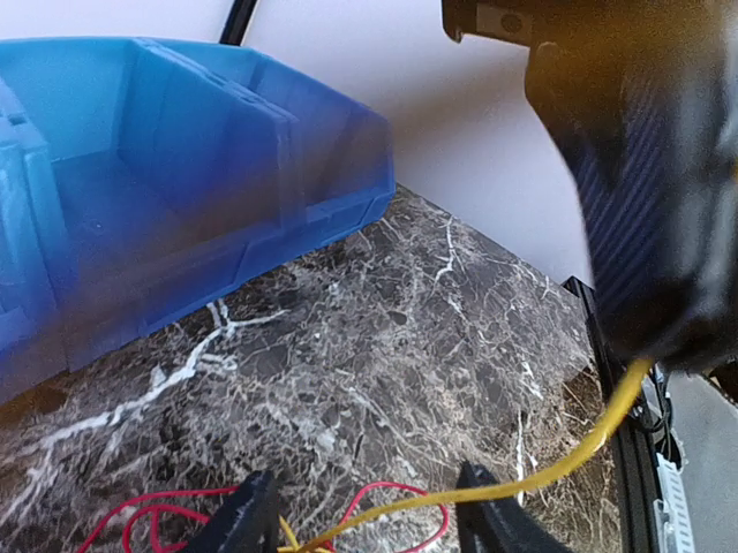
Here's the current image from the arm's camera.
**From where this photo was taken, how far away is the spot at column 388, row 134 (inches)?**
13.4 in.

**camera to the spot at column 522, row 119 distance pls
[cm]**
52.6 cm.

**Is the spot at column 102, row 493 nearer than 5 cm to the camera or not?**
No.

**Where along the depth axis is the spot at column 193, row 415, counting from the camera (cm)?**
17.8 cm.

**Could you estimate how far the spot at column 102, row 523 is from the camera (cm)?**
11.7 cm.

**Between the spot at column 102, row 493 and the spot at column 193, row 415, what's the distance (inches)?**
2.5 in.

